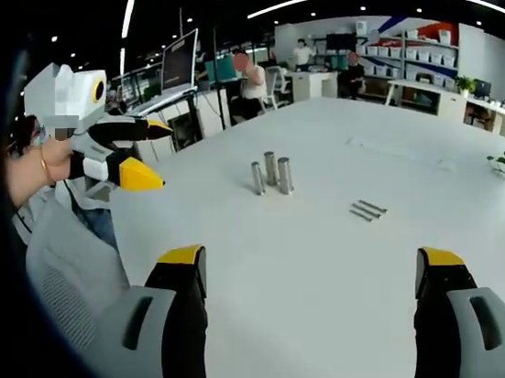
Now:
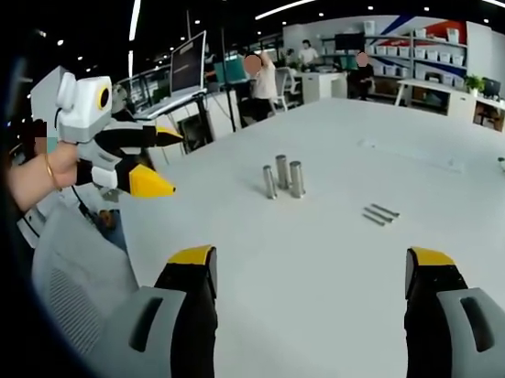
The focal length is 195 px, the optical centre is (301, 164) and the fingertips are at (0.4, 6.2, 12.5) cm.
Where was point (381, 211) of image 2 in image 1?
[369, 208]
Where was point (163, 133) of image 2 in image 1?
[155, 126]
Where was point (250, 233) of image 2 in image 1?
[240, 230]
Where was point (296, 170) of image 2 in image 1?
[284, 167]
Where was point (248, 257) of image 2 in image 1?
[238, 254]
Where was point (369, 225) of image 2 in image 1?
[357, 221]
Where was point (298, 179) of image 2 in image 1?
[286, 176]
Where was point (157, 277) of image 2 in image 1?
[147, 276]
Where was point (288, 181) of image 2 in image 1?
[276, 178]
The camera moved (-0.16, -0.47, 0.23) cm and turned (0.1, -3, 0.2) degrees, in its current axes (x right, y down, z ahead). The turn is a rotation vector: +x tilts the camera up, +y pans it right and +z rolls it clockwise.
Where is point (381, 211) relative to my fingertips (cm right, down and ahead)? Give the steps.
Match in image 1: (369, 208)
Lens distortion: small
With the camera's turn undone = (369, 208) rotated by (-0.1, 3, -0.2) degrees = (381, 209)
Shift in y = 209 - 211 = -2 px, too small to triangulate
Depth by eye ~ 29.2 cm
Right of the camera ~ 13.1 cm
Down from the camera ~ 7.7 cm
Offset = (right, down, depth) - fingertips = (13.1, 7.7, 29.2) - (0.4, 6.2, 12.5) = (12.7, 1.5, 16.7) cm
Would closing now pinch that exact spot? no
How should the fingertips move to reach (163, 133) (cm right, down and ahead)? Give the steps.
Match in image 1: (155, 126)
Lens distortion: too large to triangulate
Depth by eye ~ 22.3 cm
Right of the camera ~ -19.4 cm
Down from the camera ~ -4.5 cm
Offset = (right, down, depth) - fingertips = (-19.4, -4.5, 22.3) - (0.4, 6.2, 12.5) = (-19.8, -10.7, 9.8) cm
Would closing now pinch that exact spot? no
